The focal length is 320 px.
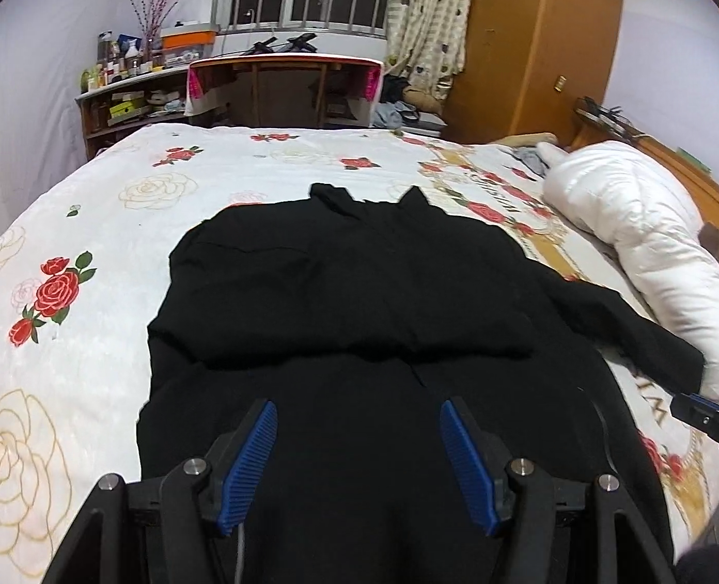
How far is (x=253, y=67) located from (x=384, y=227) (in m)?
1.274

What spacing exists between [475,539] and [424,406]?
0.113m

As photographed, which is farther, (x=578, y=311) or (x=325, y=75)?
(x=325, y=75)

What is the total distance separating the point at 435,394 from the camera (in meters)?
0.247

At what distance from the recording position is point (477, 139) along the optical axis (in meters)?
1.488

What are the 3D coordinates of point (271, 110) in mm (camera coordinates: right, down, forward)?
(-488, -1044, 1549)

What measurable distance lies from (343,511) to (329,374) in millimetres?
114

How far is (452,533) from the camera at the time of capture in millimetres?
153

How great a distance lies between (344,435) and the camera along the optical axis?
0.676ft

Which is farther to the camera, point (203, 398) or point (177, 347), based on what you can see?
point (177, 347)

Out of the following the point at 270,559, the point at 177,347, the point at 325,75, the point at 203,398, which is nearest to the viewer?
the point at 270,559

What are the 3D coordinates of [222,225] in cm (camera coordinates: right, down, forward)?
(-17.1, -8.6, 36.8)

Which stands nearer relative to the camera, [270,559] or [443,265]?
[270,559]

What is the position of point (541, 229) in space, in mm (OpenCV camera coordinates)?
(452, -164, 691)

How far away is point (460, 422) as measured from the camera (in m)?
0.094

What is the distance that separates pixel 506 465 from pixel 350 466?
144 mm

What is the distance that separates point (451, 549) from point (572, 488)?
0.134 meters

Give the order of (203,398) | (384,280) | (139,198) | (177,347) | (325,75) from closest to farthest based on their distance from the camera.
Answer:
(203,398)
(177,347)
(384,280)
(139,198)
(325,75)

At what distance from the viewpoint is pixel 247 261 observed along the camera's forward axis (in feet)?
1.057

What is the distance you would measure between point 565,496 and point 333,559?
0.487ft

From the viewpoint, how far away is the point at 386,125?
4.879 ft

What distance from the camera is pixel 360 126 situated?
136.0cm

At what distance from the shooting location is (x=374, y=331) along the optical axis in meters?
0.278
